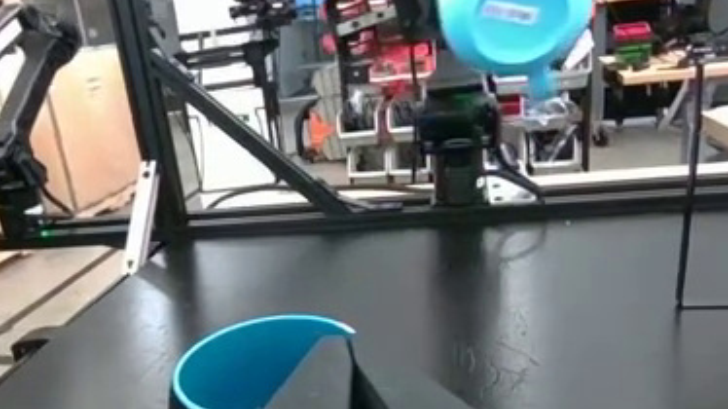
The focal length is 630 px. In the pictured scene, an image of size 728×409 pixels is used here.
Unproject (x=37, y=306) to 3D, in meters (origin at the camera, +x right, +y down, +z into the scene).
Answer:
(-1.598, 0.497, 2.876)

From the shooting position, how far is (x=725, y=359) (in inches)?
17.03

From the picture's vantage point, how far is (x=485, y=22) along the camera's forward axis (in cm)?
36.5

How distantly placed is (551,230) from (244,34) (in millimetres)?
3188

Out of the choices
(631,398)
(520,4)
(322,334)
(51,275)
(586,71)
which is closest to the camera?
(322,334)

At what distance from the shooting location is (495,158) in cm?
76.3

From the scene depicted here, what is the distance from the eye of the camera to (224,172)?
2541 millimetres

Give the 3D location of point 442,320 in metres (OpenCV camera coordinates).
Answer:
(0.062, 0.095, 0.520)

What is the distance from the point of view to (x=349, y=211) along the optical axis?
30.31 inches

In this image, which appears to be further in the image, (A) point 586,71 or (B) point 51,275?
(B) point 51,275

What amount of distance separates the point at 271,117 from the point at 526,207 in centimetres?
291.8

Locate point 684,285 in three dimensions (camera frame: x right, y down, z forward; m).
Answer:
(0.238, 0.062, 0.504)

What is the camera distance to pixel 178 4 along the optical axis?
3751mm

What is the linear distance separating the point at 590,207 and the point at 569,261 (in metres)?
0.143

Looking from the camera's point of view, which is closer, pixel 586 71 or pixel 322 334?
pixel 322 334

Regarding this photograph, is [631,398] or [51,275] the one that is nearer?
[631,398]

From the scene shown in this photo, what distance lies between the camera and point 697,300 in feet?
1.675

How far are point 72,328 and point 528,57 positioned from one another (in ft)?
1.528

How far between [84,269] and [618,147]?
9.561ft

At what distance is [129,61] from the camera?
0.737m

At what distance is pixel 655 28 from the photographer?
292.5cm

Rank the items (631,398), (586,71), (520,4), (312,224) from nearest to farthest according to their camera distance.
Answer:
(520,4) → (631,398) → (312,224) → (586,71)

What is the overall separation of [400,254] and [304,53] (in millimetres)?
3094
